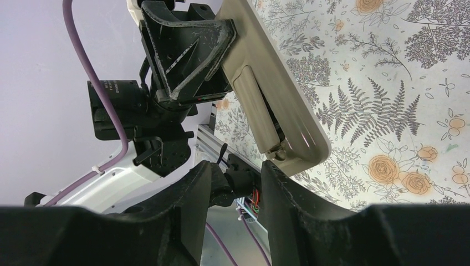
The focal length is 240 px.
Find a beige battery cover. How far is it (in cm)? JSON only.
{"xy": [256, 71], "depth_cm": 15.5}
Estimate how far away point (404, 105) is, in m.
0.30
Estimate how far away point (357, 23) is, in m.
0.34
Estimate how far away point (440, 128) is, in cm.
27.2
